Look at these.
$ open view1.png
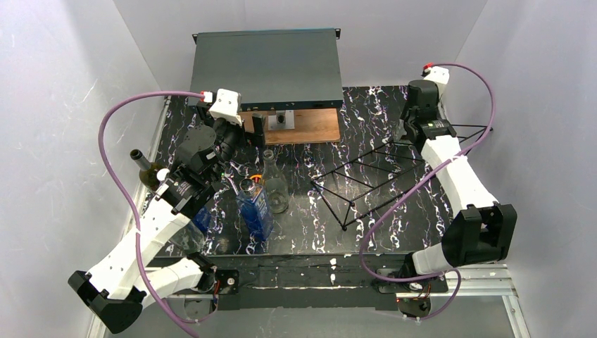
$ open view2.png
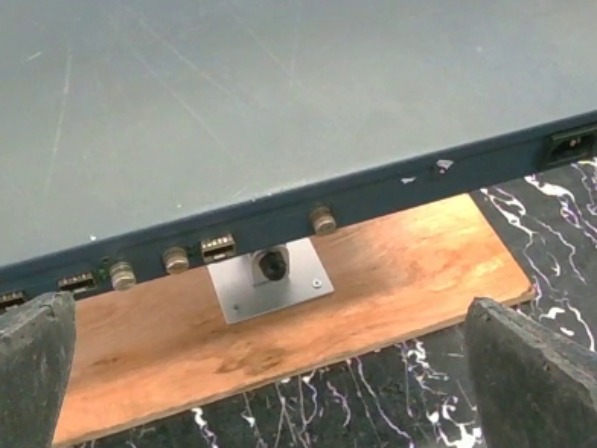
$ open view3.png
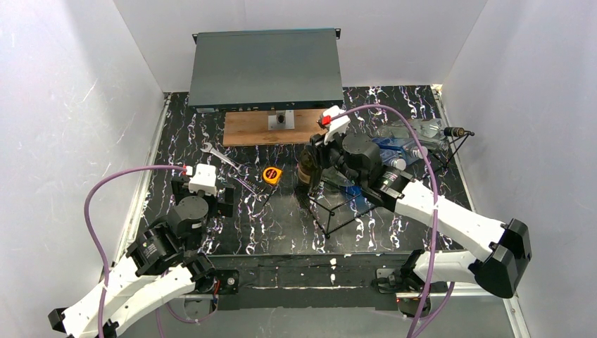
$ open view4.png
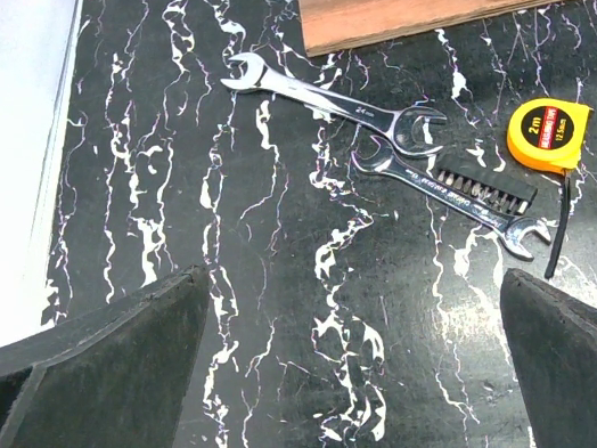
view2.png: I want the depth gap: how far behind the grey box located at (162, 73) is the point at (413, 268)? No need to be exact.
11 inches
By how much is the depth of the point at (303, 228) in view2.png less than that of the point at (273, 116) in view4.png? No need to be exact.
6 inches
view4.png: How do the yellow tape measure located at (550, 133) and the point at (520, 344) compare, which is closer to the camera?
the point at (520, 344)
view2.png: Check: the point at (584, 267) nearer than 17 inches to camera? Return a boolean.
false
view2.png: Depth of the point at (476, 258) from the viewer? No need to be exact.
24 inches
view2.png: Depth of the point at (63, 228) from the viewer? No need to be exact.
10 inches
